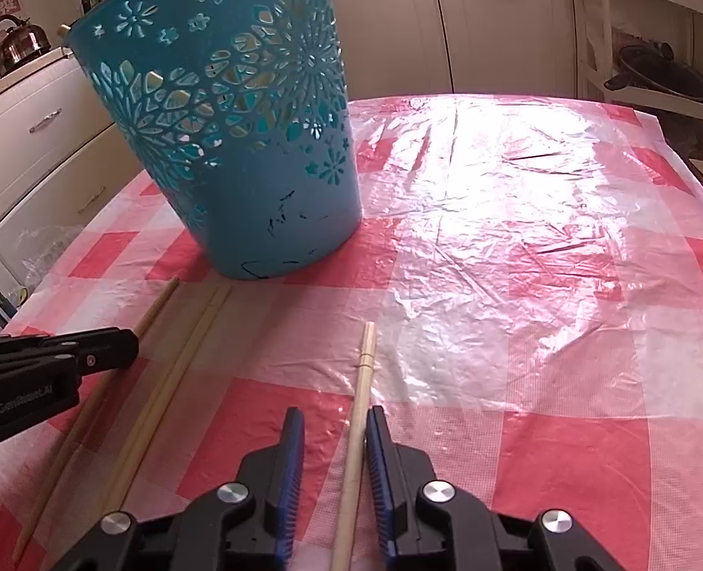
- depth from camera for point 421,119
- 32.1cm.
- Between point 519,427 and point 325,237, which is at greater depth?
- Point 325,237.
- For this image, determine the depth of point 73,465.
- 13.3cm.
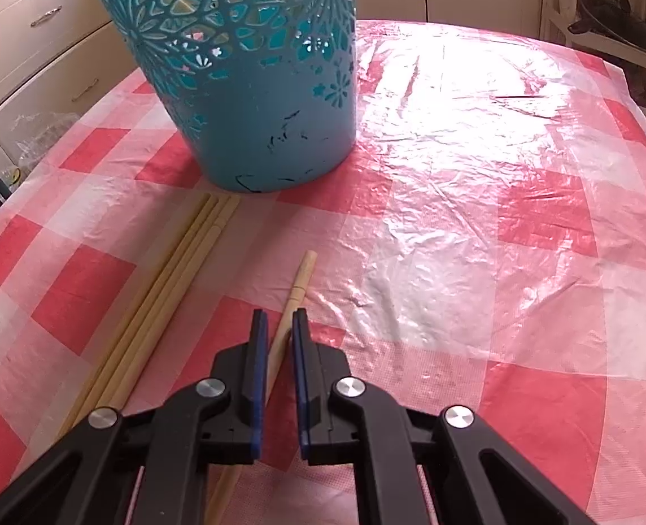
- depth from camera for point 257,428
- 7.3cm.
- Between point 65,230 and point 88,345, which is at greater depth?
- Point 65,230.
- For this image, determine the depth of point 431,341.
- 12.2cm.
